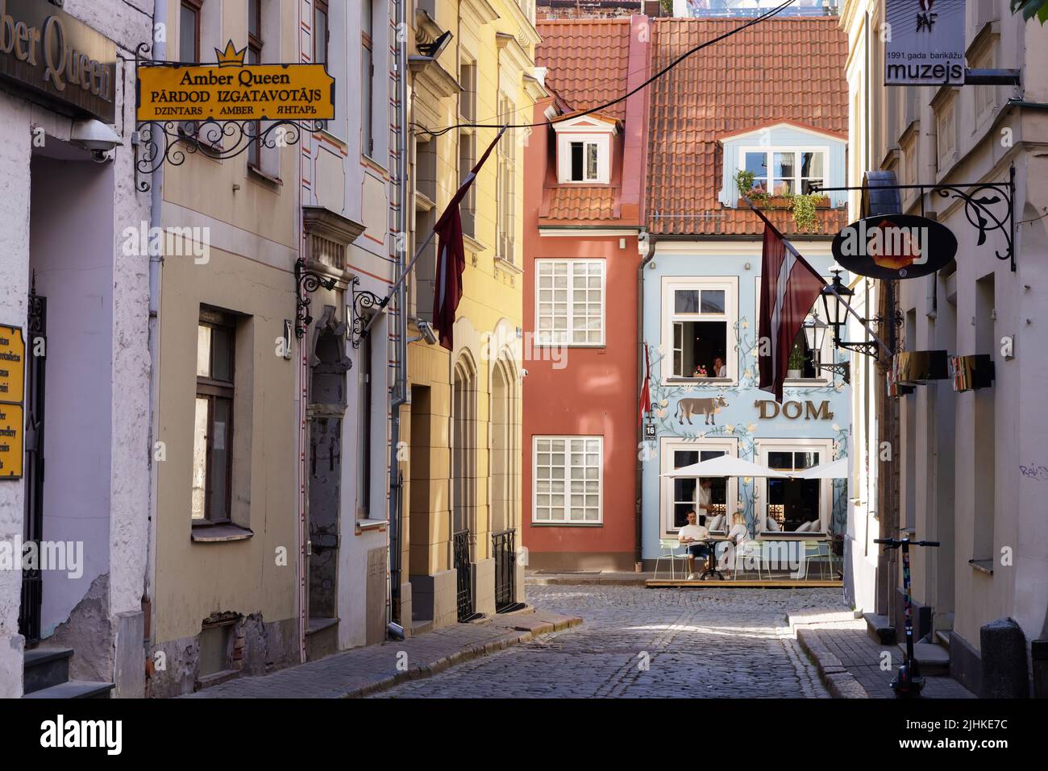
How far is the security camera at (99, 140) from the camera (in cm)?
1085.2
